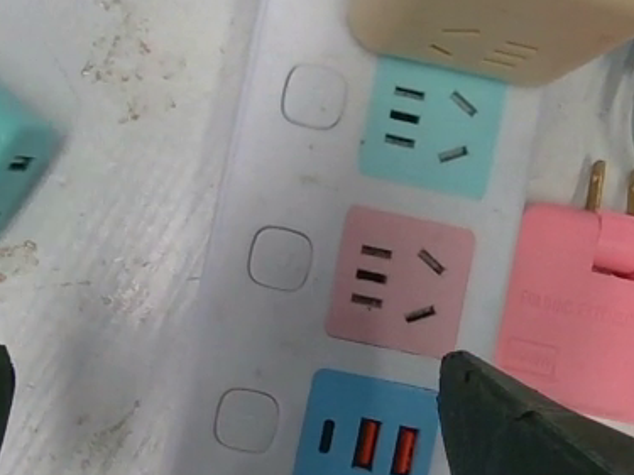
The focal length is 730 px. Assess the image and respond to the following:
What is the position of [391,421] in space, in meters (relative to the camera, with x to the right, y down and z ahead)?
(0.019, 0.047, 0.185)

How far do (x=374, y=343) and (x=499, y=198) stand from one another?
4.9 centimetres

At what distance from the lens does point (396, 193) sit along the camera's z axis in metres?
0.19

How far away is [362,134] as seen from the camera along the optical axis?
18.9cm

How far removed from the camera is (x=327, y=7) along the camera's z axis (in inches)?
7.50

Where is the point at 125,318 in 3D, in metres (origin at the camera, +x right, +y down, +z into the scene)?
(-0.056, 0.024, 0.208)

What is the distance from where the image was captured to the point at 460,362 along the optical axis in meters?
0.14

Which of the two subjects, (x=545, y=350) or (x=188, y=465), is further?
(x=545, y=350)

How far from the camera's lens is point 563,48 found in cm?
16.5

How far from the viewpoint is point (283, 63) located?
0.19 metres

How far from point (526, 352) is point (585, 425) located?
0.356ft

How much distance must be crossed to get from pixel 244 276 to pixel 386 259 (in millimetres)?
36

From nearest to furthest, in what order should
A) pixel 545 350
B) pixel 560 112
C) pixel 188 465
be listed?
pixel 188 465, pixel 545 350, pixel 560 112

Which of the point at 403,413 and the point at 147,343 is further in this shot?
the point at 147,343

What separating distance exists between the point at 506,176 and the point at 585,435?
0.10 m

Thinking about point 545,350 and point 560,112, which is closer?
point 545,350

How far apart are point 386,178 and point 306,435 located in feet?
0.22

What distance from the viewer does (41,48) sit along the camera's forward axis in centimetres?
21.0

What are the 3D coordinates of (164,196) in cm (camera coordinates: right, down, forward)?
(-4.5, -1.2, 21.2)

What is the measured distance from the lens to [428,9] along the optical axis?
0.510 ft

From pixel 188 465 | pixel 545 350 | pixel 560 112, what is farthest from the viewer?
pixel 560 112

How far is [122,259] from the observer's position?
209 millimetres

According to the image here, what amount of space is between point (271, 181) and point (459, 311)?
0.06m
